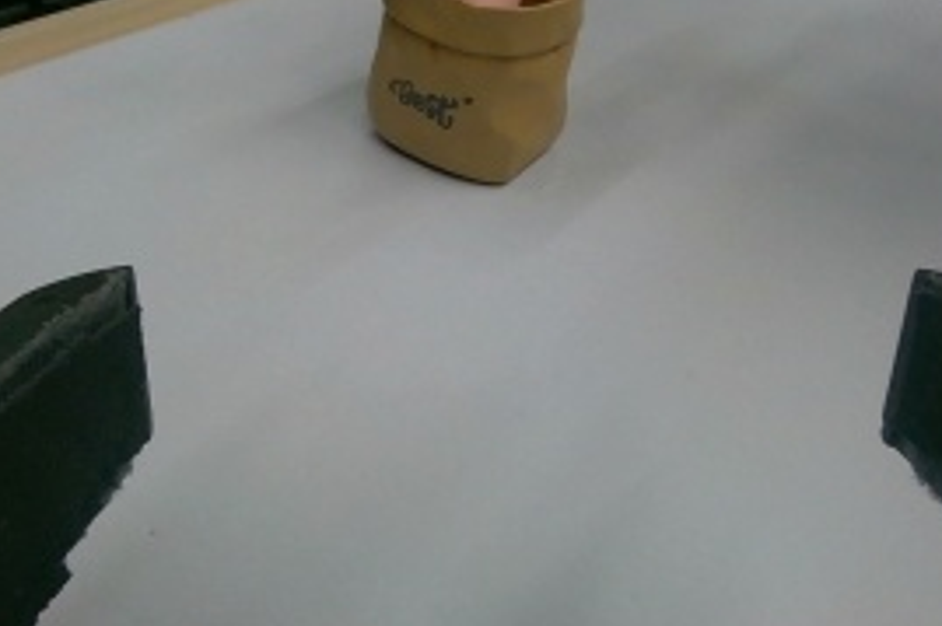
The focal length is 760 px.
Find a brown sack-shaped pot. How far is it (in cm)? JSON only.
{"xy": [467, 96], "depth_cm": 28.9}
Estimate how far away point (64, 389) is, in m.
0.069
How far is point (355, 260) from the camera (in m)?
0.277
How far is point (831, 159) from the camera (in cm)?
35.5
